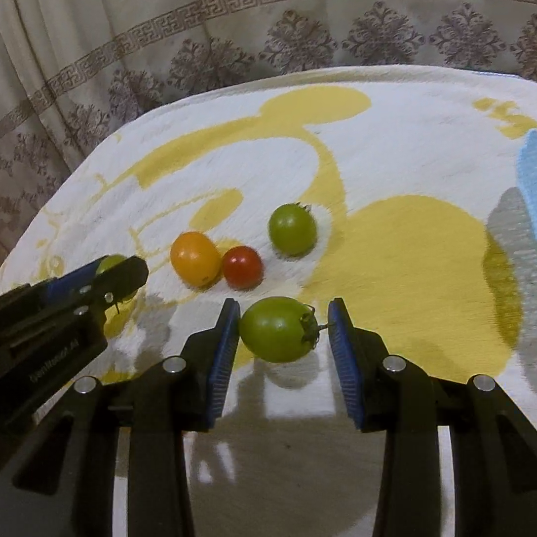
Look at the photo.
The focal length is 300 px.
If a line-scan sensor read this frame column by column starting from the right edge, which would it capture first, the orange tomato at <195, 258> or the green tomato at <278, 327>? the green tomato
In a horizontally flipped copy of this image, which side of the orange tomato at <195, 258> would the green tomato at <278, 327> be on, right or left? left
